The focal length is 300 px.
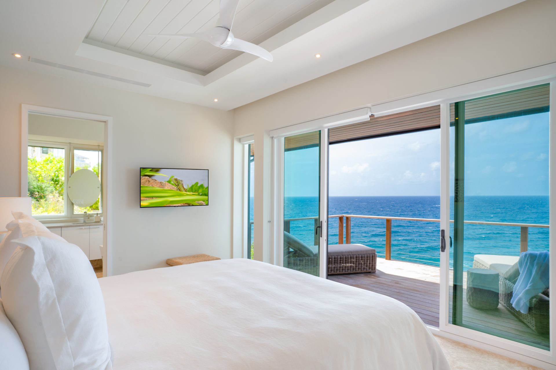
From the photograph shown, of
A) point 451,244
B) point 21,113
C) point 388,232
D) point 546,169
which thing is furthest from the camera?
point 388,232

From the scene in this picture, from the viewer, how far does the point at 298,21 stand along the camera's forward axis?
8.13ft

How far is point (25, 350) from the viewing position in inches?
31.0

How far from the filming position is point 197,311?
5.05ft

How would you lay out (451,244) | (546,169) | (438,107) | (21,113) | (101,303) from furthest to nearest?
(438,107), (21,113), (451,244), (546,169), (101,303)

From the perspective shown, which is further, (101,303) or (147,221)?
(147,221)

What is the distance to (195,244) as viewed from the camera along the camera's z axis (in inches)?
173

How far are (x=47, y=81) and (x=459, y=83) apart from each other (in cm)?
409

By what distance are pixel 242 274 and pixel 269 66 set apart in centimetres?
207

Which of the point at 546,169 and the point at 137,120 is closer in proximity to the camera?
the point at 546,169

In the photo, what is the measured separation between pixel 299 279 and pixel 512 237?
1.71 m

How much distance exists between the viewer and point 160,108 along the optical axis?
4098 mm

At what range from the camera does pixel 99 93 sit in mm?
3607

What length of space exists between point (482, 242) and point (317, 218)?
1.74 metres

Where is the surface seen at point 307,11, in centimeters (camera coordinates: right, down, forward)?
(25, -145, 251)

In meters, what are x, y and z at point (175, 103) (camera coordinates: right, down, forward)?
(-1.45, -1.15, 4.23)

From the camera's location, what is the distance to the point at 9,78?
120 inches

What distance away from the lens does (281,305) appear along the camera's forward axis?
1633mm

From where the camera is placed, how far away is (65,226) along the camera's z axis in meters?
4.71

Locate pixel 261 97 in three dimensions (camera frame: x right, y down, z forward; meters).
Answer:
(-0.22, -1.18, 4.05)

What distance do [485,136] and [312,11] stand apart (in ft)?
5.81

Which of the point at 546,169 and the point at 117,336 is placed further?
the point at 546,169

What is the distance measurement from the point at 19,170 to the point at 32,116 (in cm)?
220
